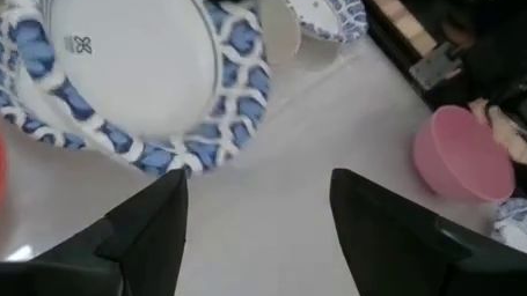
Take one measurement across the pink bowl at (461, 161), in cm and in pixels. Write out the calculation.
Physical span ≈ 14.7 cm
Opposite edges: (425, 122), (502, 199)
Span in pixels = √((502 - 425)² + (199 - 122)²) = 109 px
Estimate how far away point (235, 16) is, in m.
0.30
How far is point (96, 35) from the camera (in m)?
0.24
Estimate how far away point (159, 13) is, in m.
0.27
